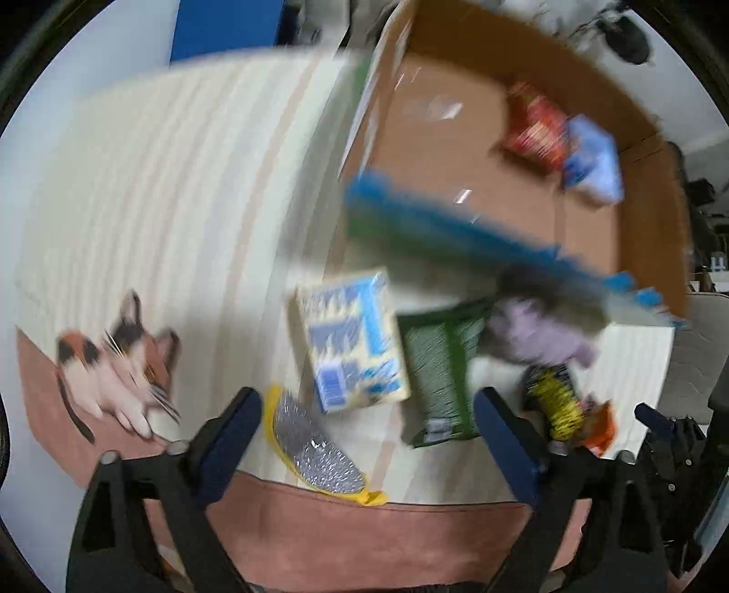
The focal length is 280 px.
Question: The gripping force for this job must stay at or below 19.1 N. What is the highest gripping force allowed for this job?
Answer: The highest gripping force allowed is 19.1 N.

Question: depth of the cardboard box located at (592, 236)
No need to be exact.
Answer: Approx. 245 mm.

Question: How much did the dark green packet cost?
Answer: I can't tell the price of the dark green packet from this photo.

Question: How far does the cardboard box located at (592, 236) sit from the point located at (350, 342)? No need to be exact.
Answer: Approx. 307 mm.

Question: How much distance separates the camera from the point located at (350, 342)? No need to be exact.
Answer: Approx. 200 mm.

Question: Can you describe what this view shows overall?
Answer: The view looks down on a light striped surface with a pinkish-brown border and a cat picture on it. An open cardboard box sits on it, and several small packets and other items lie in and around the box. Two dark gripper fingers reach in from the bottom edge.

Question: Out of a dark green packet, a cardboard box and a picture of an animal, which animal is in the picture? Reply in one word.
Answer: Cat

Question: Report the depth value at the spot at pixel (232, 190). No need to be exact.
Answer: Approx. 223 mm.

